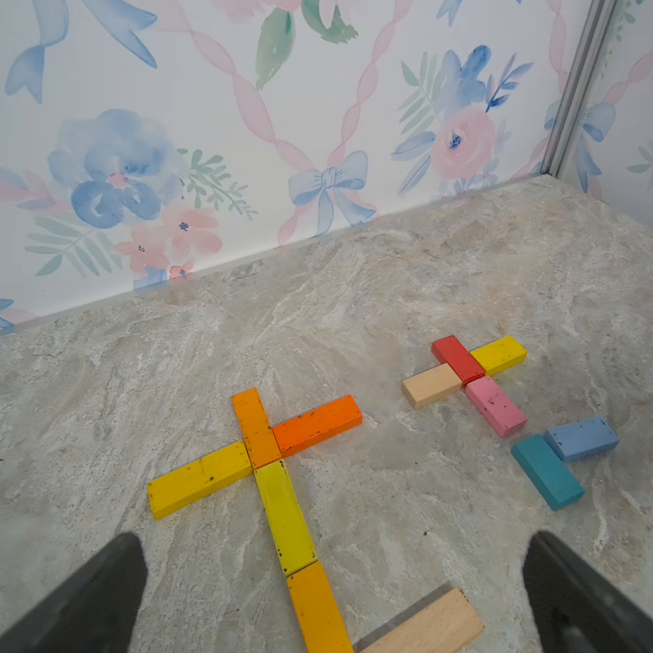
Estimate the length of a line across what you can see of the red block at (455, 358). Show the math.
Actual size: about 5.9 cm
Opposite edges: (439, 340), (475, 379)
Size in the image = sqrt((475 - 439)^2 + (379 - 340)^2) = 53 px
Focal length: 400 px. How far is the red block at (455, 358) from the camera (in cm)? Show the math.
Depth = focal length * actual size / size in the image = 400 * 5.9 / 53 = 44.5 cm
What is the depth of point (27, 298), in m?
0.547
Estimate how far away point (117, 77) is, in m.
0.459
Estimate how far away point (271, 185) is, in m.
0.611
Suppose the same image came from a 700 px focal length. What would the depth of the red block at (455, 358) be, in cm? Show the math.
Depth = focal length * actual size / size in the image = 700 * 5.9 / 53 = 77.9 cm
